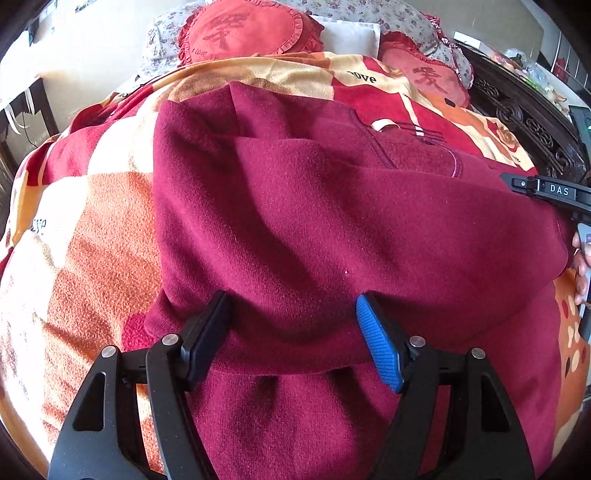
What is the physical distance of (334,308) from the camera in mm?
110

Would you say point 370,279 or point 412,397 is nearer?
point 412,397

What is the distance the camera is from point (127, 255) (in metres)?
0.127

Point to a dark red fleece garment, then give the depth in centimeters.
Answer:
[314,222], 11.3 centimeters

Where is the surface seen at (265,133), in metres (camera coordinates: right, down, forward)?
(-0.017, -0.066, 0.129)

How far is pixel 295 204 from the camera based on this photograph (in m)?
0.114

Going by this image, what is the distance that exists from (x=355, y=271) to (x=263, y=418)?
0.088 metres

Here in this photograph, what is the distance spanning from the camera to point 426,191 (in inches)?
4.95

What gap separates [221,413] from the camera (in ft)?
0.270

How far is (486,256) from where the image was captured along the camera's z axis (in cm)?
11.9

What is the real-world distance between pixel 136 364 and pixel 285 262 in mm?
82

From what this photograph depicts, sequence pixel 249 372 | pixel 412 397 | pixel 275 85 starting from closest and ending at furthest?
pixel 412 397 < pixel 249 372 < pixel 275 85

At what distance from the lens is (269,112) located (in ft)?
0.436

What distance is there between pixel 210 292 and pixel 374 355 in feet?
0.283

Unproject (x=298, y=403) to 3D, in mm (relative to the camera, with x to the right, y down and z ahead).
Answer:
(3, 78, 90)

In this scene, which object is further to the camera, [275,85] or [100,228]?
[275,85]

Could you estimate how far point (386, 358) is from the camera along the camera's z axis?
73 mm

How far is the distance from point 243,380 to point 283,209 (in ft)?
0.292
